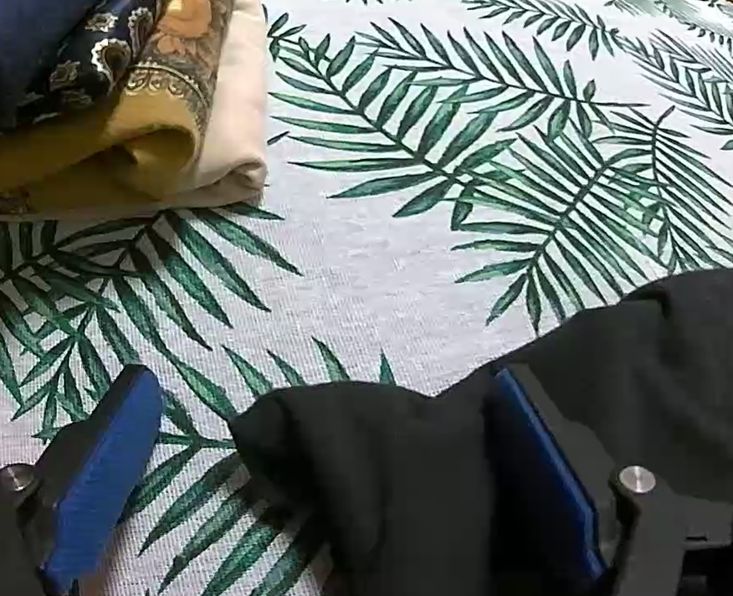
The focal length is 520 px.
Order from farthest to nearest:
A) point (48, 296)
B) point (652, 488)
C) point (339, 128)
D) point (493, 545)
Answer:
1. point (339, 128)
2. point (48, 296)
3. point (493, 545)
4. point (652, 488)

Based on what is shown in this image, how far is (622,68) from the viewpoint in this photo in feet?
0.74

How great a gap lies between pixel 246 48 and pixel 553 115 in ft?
0.41

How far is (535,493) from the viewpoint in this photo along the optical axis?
0.289 feet

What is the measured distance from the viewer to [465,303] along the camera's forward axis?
139mm

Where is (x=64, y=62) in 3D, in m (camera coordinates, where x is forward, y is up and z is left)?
(0.090, 0.050, 0.065)

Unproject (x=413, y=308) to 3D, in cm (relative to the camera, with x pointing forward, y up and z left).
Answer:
(13.7, -0.3, -1.2)

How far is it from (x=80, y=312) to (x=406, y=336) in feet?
0.28

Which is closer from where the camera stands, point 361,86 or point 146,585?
point 146,585

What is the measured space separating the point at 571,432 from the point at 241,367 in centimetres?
7.7

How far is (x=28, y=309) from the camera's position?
0.12 meters

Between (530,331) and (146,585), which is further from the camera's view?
(530,331)

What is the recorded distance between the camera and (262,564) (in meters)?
0.10

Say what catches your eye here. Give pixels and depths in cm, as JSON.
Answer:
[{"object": "white palm-leaf sheet", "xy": [422, 202], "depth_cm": 15.9}]

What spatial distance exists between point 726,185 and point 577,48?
105mm

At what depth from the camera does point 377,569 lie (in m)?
0.09

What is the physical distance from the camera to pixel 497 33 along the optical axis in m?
0.23

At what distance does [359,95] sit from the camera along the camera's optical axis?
0.19 meters
